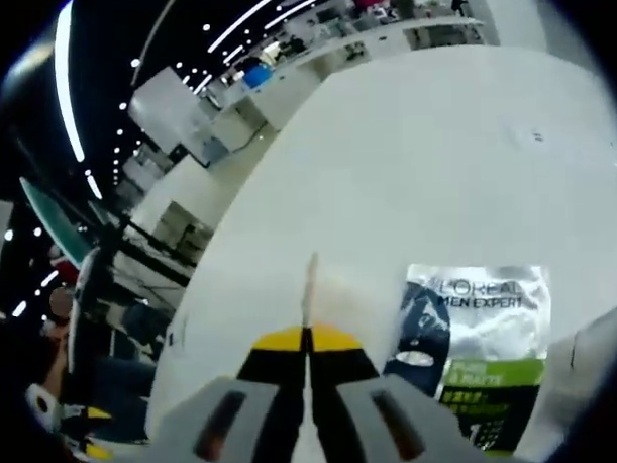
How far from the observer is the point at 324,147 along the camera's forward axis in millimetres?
312

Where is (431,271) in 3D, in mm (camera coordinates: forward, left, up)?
(132, -89, -29)

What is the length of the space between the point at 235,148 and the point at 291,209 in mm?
3503

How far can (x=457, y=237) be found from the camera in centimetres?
13.3

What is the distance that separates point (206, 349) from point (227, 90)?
326.2 centimetres

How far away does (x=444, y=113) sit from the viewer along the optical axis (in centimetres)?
21.1

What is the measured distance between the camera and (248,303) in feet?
0.70

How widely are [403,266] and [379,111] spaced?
271mm

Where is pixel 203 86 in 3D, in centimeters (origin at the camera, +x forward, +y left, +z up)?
(378.3, 255.4, 354.1)

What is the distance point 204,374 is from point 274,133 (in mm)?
3028

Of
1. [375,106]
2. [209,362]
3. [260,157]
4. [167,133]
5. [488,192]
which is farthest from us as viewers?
[167,133]

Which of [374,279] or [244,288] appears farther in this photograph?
[244,288]

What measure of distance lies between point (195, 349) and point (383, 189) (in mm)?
297

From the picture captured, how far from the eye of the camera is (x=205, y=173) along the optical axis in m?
1.66

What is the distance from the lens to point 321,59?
206.0 cm

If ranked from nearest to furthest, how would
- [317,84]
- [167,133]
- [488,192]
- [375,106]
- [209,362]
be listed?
[488,192] < [209,362] < [375,106] < [317,84] < [167,133]

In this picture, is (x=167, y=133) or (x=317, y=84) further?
(x=167, y=133)

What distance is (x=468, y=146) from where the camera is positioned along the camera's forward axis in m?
0.17

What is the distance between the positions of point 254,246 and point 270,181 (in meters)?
0.13

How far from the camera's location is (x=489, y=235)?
117mm

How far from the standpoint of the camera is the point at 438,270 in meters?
0.13

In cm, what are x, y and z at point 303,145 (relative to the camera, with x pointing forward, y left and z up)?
(35.5, 0.9, 15.4)
